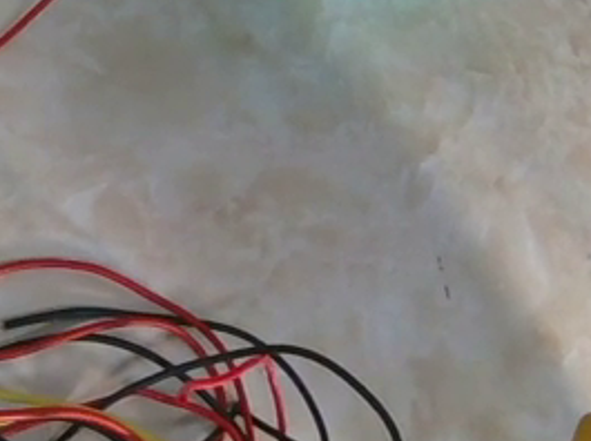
What's the camera's distance to point <380, 203>? Measure in millimetres. Answer: About 430 mm.
depth of point <357, 406>
Measure in millimetres. Answer: Around 384 mm.
how far away is point <389, 30> from point <43, 433>
Measure in millimetres. Answer: Somewhere around 284 mm.
Along the viewing direction, how far away is point <518, 199>? Measure in millimetres. Answer: Estimated at 496 mm.
I want the one farther from the camera, point <389, 30> or point <43, 433>. Answer: It would be point <389, 30>.
